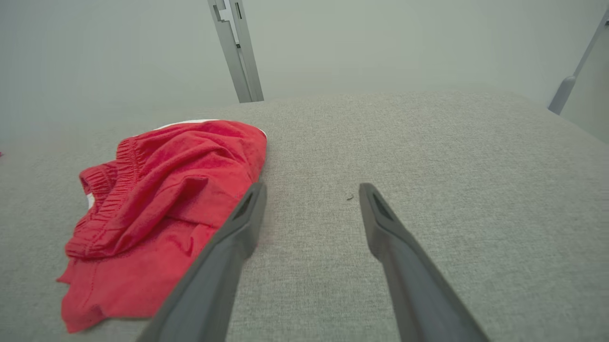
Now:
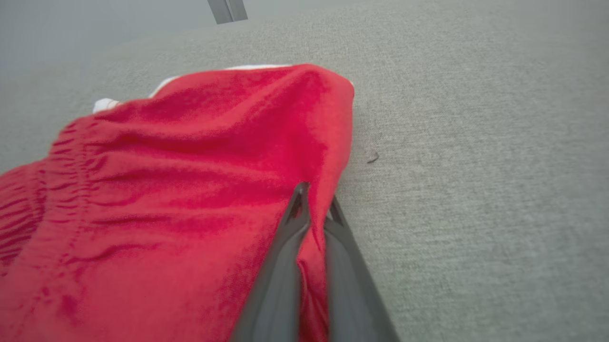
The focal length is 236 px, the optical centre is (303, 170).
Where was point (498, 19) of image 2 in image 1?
[438, 110]
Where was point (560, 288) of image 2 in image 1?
[449, 266]
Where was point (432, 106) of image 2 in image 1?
[387, 168]
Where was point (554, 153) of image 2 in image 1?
[456, 195]
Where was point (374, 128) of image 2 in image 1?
[351, 180]
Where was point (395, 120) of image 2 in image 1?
[364, 175]
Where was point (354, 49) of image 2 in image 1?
[342, 130]
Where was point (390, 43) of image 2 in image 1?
[365, 126]
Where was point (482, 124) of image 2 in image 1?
[415, 179]
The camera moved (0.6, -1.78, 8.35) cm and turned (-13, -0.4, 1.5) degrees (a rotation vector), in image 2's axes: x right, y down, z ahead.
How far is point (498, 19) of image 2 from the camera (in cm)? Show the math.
Match in image 1: (438, 110)
Lens distortion: too large to triangulate
Depth ≈ 19.7 cm
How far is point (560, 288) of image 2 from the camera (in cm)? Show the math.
Match in image 1: (449, 266)
Lens distortion: too large to triangulate
Depth ≈ 8.0 cm
